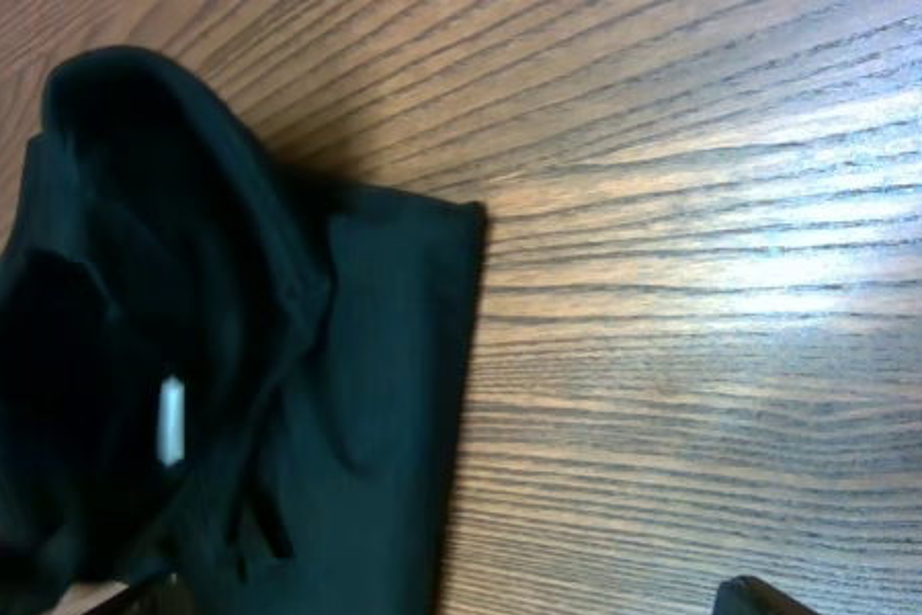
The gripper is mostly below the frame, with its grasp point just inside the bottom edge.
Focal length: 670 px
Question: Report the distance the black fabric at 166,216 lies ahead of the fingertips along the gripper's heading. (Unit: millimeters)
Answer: Approx. 139 mm.

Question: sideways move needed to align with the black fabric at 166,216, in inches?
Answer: 4 in left.

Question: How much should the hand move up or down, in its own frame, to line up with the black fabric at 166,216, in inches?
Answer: 1 in up.

